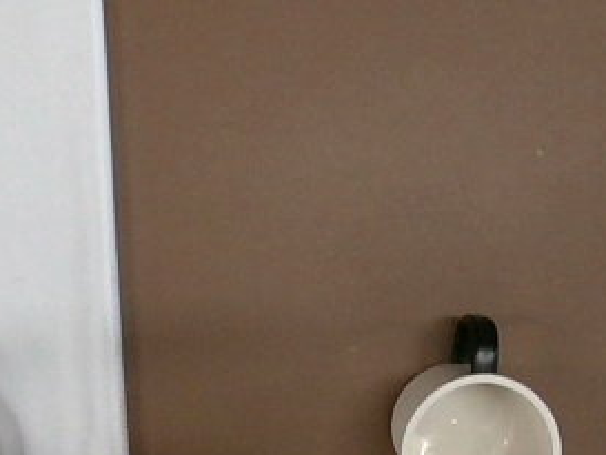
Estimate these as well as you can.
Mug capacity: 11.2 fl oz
[request] Tell me the distance from the viewpoint to the surface at column 112, row 371. [meters]
[reply] 0.579 metres.
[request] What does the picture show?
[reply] A white mug with a black handle sits on a plain brown surface, partly cut off by the bottom of the photo, with a pale whitish area along the left side.
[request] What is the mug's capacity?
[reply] The mug's capacity is 11.2 fl oz.
[request] Find the distance between the surface at column 307, row 63 and the camera. [meters]
[reply] 0.586 metres.
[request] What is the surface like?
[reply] It is a plain, flat brown surface with a pale area beside it on the left.
[request] Give me the depth of the white mug seen at column 485, row 449. [meters]
[reply] 0.579 metres.
[request] Depth of the surface at column 544, row 107 from the viewer, in meters?
[reply] 0.587 metres.
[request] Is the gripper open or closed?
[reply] The gripper's fingers can't be made out in this view, so I can't tell whether it is open or closed.
